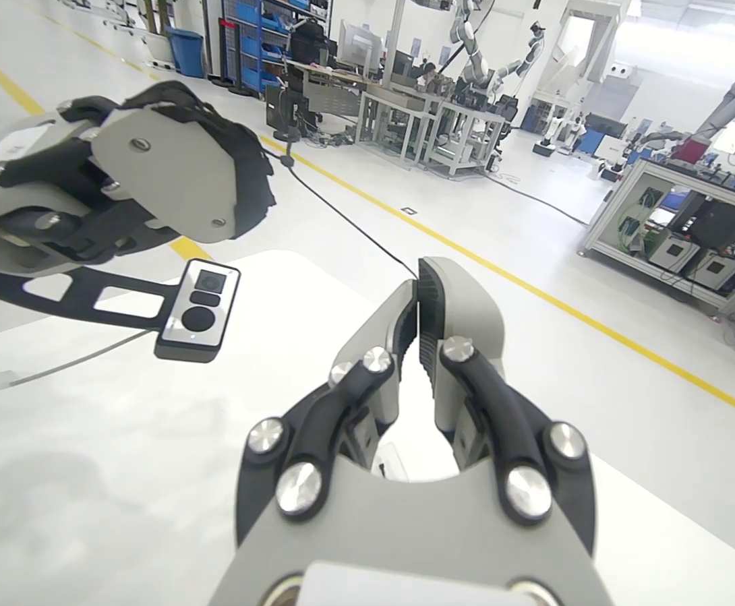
Could you check which is nearer to the camera, the metal-framed workstation @ x=674, y=240 or the surface at x=425, y=584?
The surface at x=425, y=584.

camera to the surface at x=161, y=340 distance pls
Roughly is fine. Write numbers in words.
Twenty-two centimetres.

If I drew a straight line from the surface at x=708, y=33 to the metal-framed workstation @ x=674, y=240, how long would it be? Roughly is fine. Write numbers in words.
Four hundred fifty-one centimetres.

